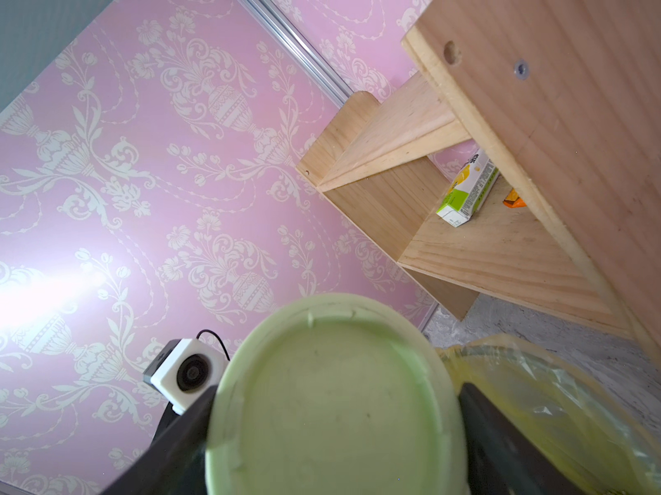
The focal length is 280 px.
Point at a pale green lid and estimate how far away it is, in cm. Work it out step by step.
Position in the image: (337, 409)
Endpoints: (216, 394), (454, 394)
Size in pixels = 454 - 216 = 238 px
Real size ≈ 7.0 cm
Distance = focal length · real size / size in pixels = 280 · 7.0 / 238 = 8.2 cm
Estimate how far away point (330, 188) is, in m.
0.448
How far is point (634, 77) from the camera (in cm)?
17.6
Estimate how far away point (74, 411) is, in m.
0.563
